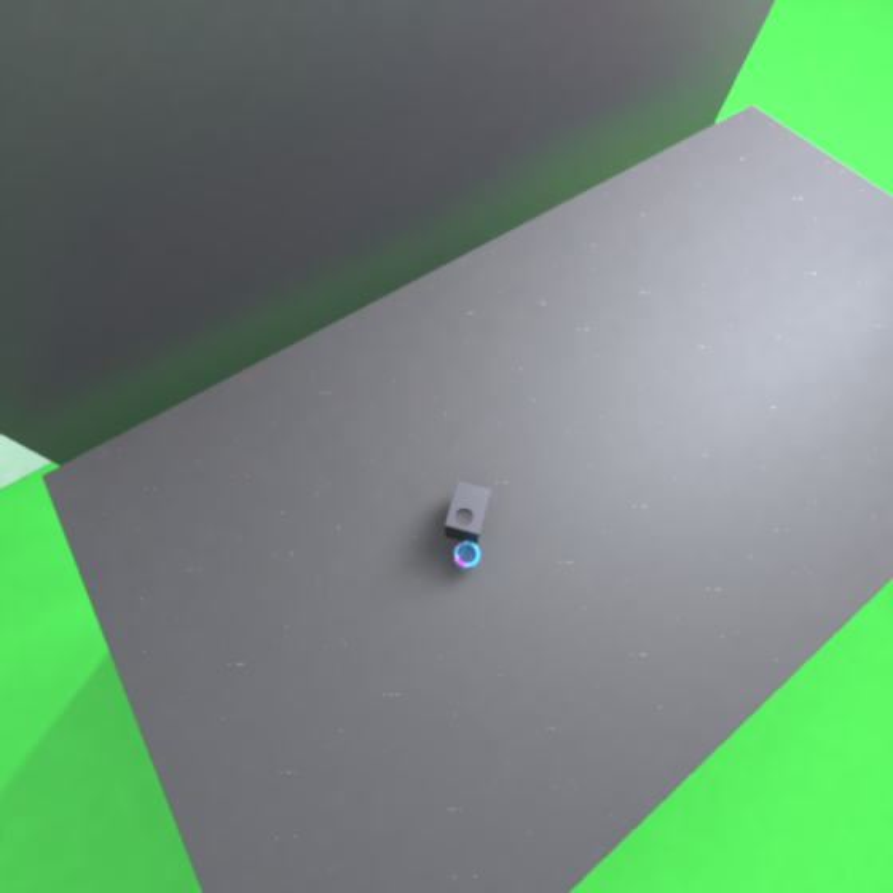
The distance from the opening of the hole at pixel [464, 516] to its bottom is 10mm.
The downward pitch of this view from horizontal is 65 deg.
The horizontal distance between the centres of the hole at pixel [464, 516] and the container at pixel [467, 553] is 44mm.
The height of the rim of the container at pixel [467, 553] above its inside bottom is 26mm.
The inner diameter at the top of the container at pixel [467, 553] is 26mm.
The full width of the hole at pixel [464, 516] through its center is 25mm.
